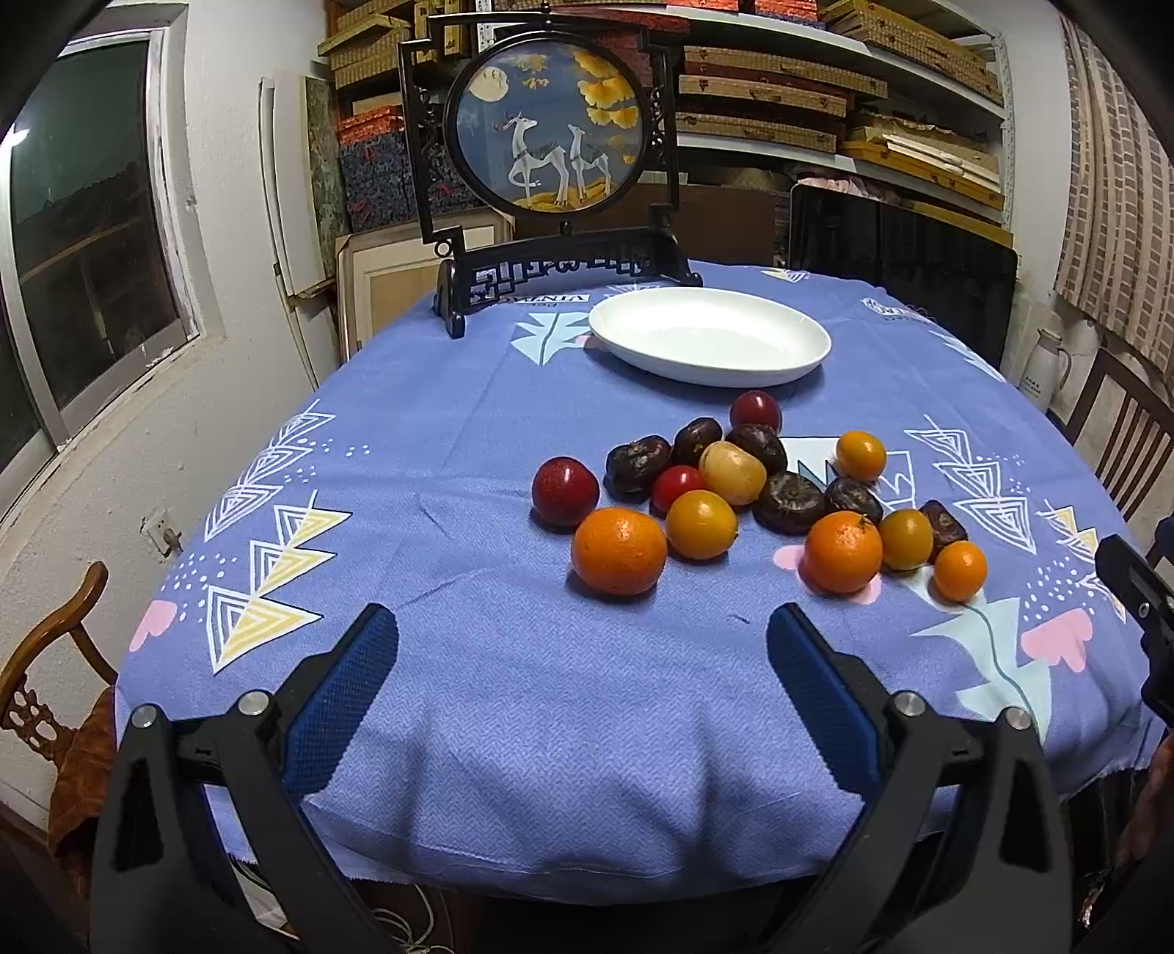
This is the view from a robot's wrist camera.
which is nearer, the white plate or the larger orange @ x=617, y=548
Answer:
The larger orange
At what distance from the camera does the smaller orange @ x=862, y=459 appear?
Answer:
Roughly 10.6 inches
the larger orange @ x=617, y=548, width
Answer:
Roughly 1.8 inches
